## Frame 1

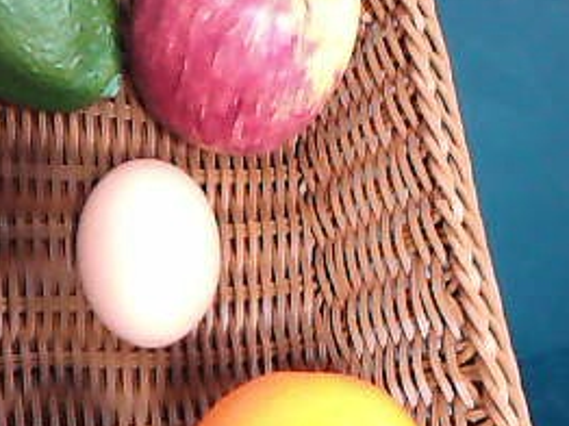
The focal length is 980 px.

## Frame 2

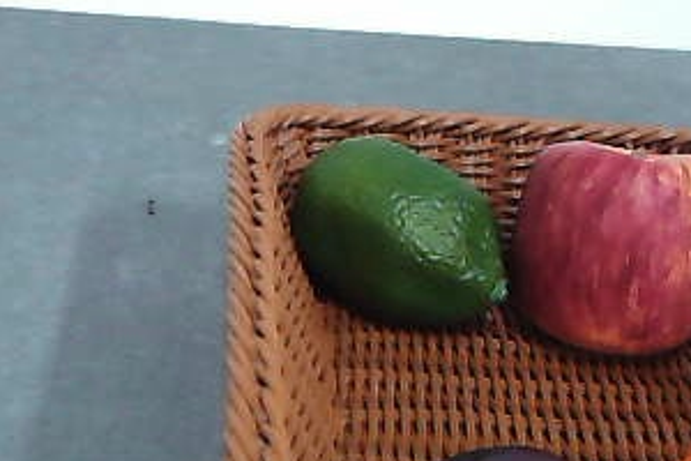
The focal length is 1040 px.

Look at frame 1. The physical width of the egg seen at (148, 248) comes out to 43 mm.
